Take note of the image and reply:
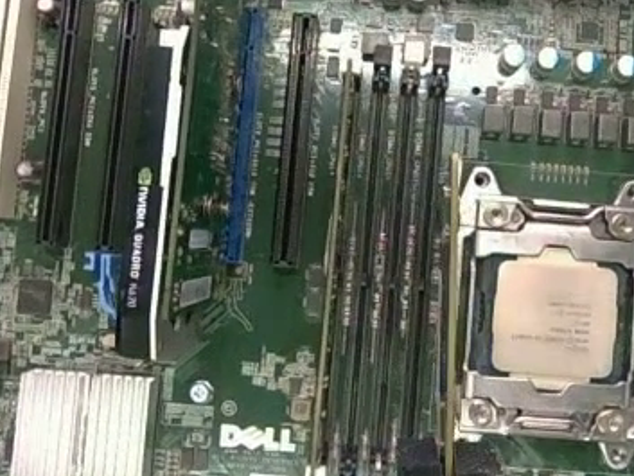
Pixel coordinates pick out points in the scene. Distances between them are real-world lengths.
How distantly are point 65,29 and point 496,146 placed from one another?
0.514ft

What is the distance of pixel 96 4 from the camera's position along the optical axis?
0.863 feet

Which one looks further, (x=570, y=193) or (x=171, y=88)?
(x=570, y=193)

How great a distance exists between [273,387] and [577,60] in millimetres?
158

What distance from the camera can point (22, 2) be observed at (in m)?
0.25

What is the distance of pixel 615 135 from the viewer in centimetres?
24.1

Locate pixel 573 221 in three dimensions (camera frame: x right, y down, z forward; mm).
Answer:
(91, -6, 243)

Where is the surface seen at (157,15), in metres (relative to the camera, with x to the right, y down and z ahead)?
(-0.057, -0.081, 0.262)

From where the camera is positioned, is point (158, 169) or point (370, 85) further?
point (370, 85)

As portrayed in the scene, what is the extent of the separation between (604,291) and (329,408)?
104 millimetres

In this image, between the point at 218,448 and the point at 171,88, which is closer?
the point at 171,88

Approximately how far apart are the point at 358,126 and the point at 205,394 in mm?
108

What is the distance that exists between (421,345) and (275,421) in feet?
0.19

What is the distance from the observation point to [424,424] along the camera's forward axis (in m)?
0.25

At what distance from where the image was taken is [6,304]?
0.26 metres

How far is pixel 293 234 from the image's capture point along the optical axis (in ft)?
0.83

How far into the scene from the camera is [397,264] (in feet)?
0.82

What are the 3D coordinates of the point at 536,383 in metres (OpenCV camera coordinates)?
(0.076, 0.051, 0.242)

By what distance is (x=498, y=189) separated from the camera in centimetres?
24.8

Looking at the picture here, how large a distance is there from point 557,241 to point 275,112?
110 millimetres

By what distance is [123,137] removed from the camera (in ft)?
0.83
